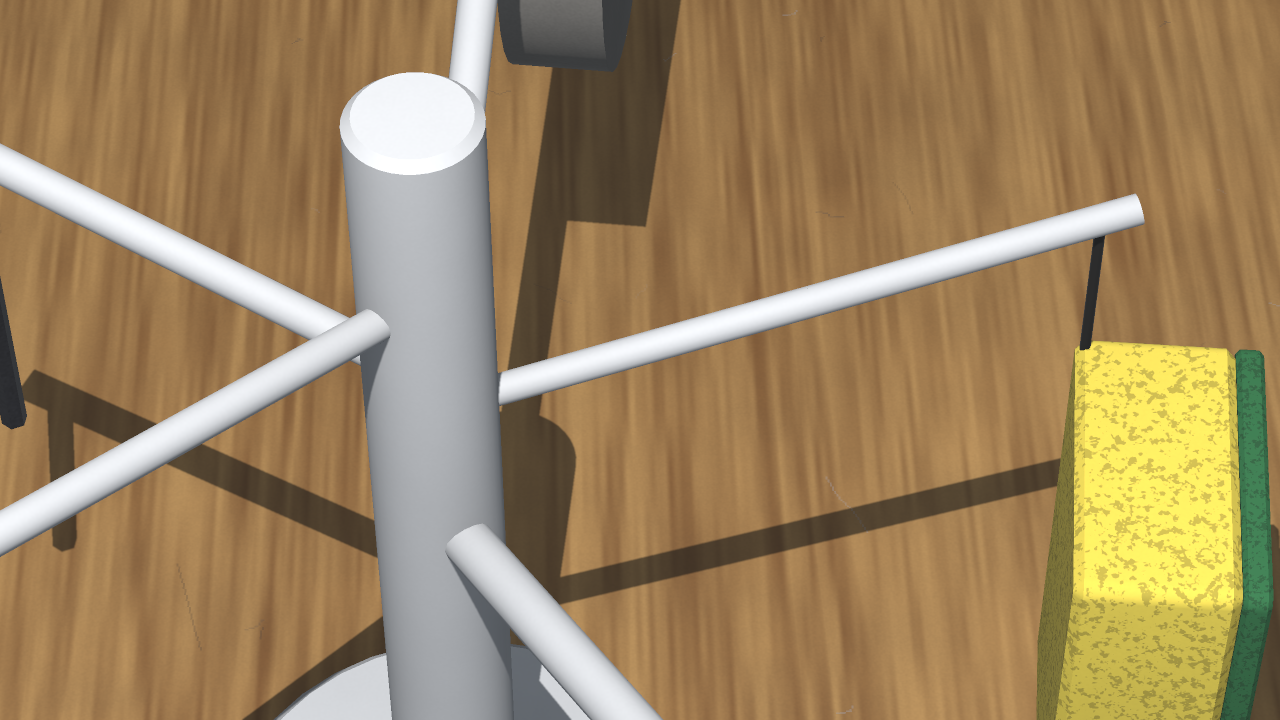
**Question:** Which is nearer to us in this shot, point (x=1124, y=115) or the sponge at pixel (x=1158, y=538)? Reply in plain English.
**Answer:** Pretty sure it's the sponge at pixel (x=1158, y=538).

**Question:** How far back from the lens is point (x=424, y=703)? Reply in plain English.
**Answer:** It's 0.811 metres away.

**Question:** Hey, which is nearer the camera, point (x=1245, y=106) or point (x=1066, y=422)? Reply in plain English.
**Answer:** The closer one is point (x=1066, y=422).

**Question:** Point (x=1168, y=206) closer than point (x=17, y=171)? True or false?
**Answer:** false

**Question:** How far does the camera sit from point (x=395, y=714)? Reply in plain English.
**Answer:** 0.825 metres from the camera.

